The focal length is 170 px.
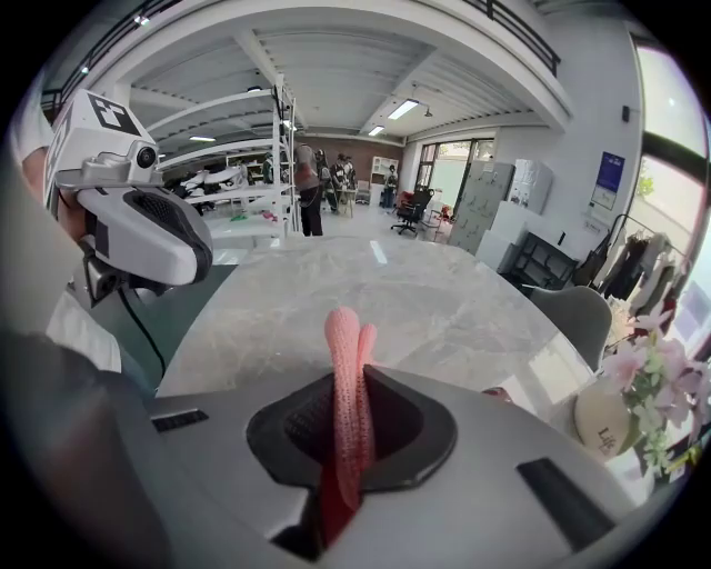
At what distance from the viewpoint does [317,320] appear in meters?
0.21

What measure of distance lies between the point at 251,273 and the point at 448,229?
4302mm

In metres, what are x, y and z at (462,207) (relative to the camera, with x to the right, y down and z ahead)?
(1.971, -1.423, 2.706)

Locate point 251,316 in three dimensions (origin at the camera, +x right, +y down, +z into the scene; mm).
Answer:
(-145, 46, 205)

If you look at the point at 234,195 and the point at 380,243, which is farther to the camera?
the point at 234,195

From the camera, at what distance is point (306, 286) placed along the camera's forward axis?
272 millimetres

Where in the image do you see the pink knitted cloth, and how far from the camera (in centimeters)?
(348, 372), 8.4 centimeters

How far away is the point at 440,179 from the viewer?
159.15 inches

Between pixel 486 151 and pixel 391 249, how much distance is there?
4245 millimetres

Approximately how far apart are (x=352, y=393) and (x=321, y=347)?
0.12 metres

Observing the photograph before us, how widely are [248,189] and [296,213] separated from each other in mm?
844

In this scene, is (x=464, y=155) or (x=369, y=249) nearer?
(x=369, y=249)

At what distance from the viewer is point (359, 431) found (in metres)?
0.07

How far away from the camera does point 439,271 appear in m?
0.36

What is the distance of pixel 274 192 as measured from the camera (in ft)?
4.19

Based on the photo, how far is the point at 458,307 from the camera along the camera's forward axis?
26.6 cm

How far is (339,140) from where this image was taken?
174.25 inches
